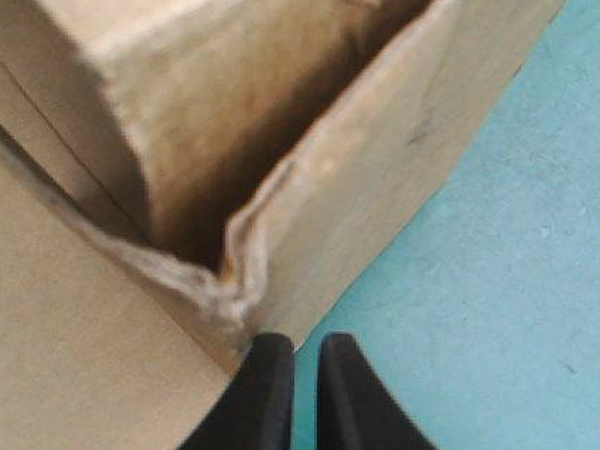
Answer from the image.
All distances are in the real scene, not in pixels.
How distant is point (300, 353) from point (162, 304)?
5 centimetres
In this image, is point (162, 304) over 60 centimetres away from the camera?
no
How far away does point (13, 193) sit from the point where this was shot?
26 centimetres
How far is point (300, 353) from where the picture was taken?
25 centimetres
Is point (171, 343) in excess of 52 centimetres from the lens?
no
Please report the distance between the lens and point (521, 402).
24 centimetres
Can you tell how far point (71, 242) is from the camera?
26 centimetres
Give the depth of point (517, 220) relative to the camera.
25 centimetres
